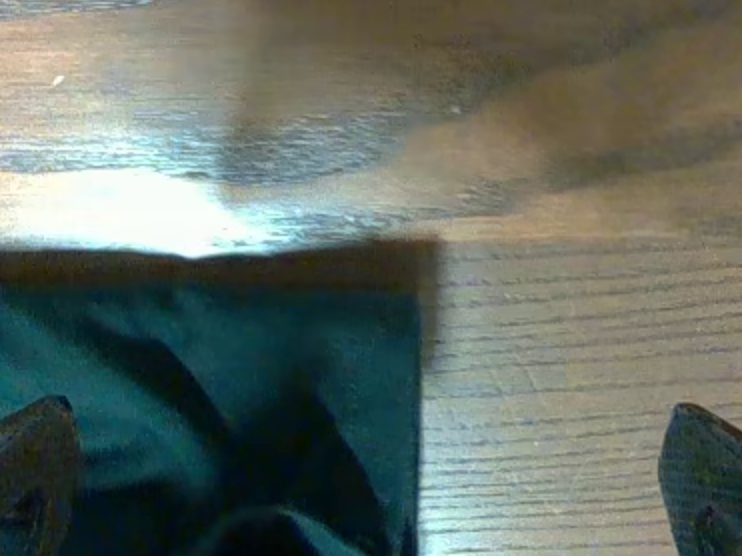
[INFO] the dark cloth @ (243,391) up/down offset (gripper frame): Down: 24 mm.
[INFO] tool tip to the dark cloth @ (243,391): 57 mm.
